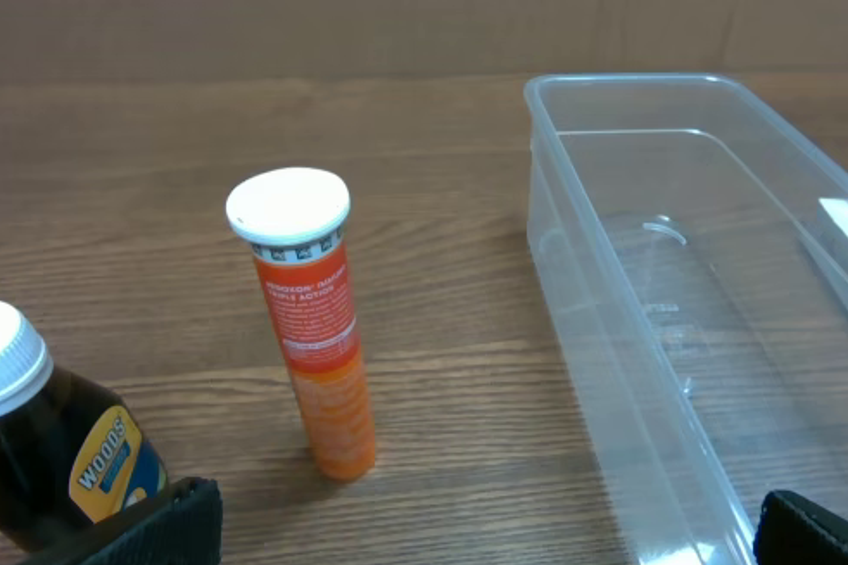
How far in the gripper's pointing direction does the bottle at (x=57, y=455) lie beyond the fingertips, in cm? About 6.1 cm
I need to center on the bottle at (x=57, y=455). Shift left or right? Left
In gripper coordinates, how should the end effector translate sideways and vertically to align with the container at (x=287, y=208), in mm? 54 mm left, 30 mm up
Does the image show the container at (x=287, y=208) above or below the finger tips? Above
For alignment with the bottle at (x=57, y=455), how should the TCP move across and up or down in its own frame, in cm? 12.9 cm left, 4.0 cm down
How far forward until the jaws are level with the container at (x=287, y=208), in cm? About 8.0 cm
